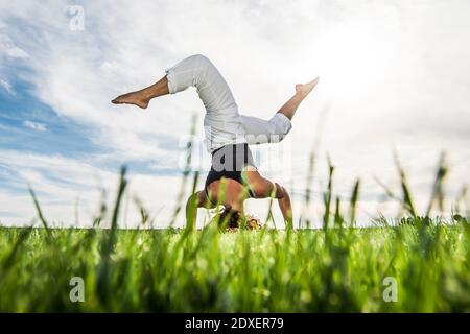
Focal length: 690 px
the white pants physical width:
35 cm.
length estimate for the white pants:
77 cm.
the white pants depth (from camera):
434 cm.
